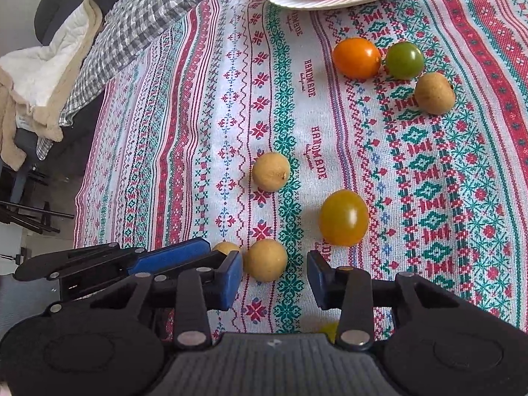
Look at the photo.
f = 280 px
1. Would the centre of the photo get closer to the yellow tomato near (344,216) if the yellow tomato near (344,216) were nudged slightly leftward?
yes
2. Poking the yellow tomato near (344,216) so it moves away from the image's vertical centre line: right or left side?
left
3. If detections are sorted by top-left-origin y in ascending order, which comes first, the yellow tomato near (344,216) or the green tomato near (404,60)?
the green tomato
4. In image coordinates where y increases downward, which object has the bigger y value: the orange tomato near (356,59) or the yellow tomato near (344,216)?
the yellow tomato
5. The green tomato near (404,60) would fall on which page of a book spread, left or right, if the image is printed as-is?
right
